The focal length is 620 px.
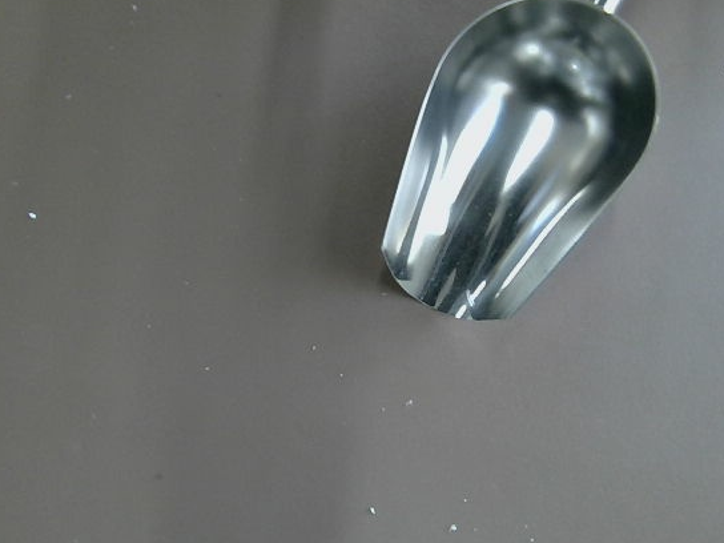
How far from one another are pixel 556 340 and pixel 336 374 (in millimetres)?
109

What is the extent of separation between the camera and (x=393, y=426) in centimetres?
29.8

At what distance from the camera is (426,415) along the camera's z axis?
298mm

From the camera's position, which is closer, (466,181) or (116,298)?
(466,181)

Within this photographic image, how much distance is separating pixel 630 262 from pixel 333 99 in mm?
167

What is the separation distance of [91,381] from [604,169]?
0.264m

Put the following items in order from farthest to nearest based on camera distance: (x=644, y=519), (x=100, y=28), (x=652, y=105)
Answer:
(x=100, y=28) > (x=644, y=519) > (x=652, y=105)

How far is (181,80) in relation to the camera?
316 mm

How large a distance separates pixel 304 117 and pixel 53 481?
0.219m

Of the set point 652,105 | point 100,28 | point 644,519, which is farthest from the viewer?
point 100,28

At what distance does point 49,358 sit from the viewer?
0.309 meters

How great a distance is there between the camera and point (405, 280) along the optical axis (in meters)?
0.289

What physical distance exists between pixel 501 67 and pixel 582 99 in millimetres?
39

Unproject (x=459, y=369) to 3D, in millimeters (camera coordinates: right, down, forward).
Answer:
(48, 48, 298)

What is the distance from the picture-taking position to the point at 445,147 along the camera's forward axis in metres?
0.279

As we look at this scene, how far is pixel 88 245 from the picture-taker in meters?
0.312

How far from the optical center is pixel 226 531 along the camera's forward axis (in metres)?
0.299

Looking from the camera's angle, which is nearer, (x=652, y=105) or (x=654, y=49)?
(x=652, y=105)

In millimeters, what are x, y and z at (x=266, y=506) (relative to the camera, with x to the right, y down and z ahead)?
(-46, 114, 299)

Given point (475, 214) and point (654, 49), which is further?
point (654, 49)

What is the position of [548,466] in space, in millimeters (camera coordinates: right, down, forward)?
(89, 93, 293)

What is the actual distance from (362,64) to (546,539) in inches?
9.79

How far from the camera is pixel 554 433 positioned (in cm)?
29.4
